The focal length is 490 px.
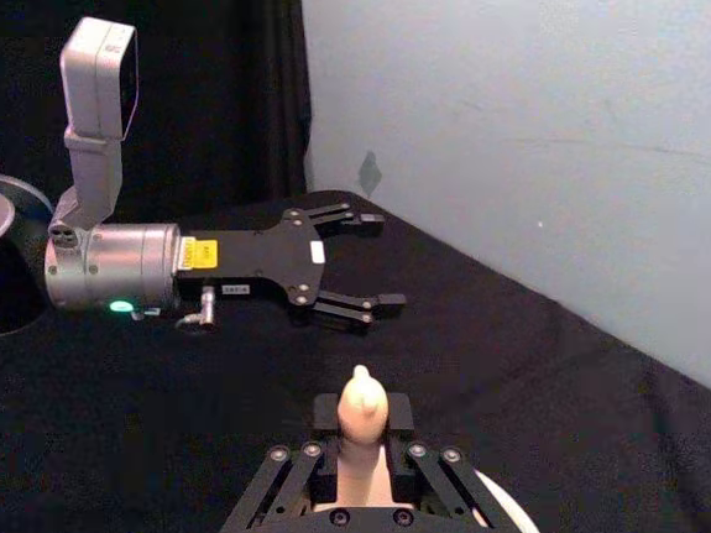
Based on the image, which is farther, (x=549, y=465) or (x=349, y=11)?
(x=349, y=11)

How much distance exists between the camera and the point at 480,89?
0.550 metres

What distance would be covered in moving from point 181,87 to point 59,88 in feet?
0.627

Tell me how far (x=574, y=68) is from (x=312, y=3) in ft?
1.735

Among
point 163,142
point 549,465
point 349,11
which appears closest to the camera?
point 549,465

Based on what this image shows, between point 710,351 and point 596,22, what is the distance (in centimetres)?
29.5

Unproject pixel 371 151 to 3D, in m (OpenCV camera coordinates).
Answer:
(0.025, -0.183, 0.773)

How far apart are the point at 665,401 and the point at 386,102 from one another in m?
0.509

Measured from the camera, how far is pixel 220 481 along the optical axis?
0.329 metres

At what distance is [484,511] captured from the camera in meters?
0.114

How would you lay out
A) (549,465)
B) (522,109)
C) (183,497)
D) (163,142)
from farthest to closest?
(163,142)
(522,109)
(549,465)
(183,497)

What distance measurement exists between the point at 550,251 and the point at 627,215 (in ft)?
0.314

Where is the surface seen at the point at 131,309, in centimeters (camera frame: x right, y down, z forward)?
(-14.7, 2.8, 31.5)

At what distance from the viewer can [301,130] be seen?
3.057 ft

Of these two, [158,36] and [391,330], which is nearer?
[391,330]

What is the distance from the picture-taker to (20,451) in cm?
34.5

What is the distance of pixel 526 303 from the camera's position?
1.722 ft

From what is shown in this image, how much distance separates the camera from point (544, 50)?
46.9 cm

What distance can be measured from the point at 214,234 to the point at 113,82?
0.471 feet

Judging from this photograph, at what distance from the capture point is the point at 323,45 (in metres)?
0.816

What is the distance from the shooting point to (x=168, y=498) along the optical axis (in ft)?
1.035

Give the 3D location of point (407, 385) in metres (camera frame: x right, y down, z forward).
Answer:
(0.044, 0.101, 0.420)

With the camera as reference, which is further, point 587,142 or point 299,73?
point 299,73
